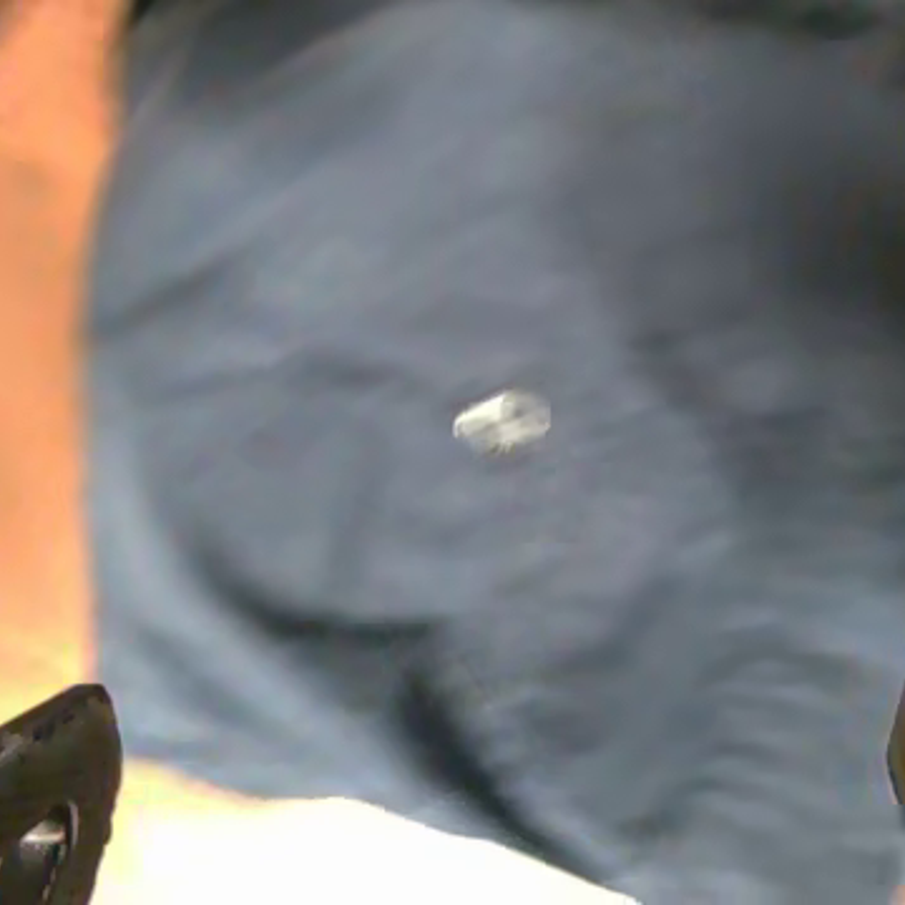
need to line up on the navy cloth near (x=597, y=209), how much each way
2.7 centimetres right and 3.7 centimetres up should do it.
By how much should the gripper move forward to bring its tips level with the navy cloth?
16.9 centimetres along the approach axis.
